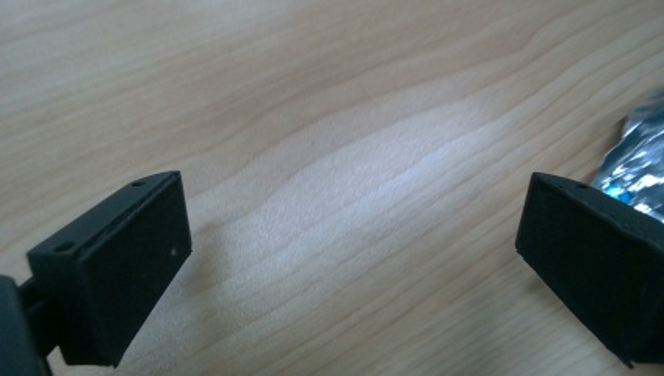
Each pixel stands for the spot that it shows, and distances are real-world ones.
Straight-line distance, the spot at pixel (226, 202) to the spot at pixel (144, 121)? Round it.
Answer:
2 inches
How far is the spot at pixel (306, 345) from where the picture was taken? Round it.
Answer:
4 inches
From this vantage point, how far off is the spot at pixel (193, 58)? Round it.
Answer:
5 inches
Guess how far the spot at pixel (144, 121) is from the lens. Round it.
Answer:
5 inches
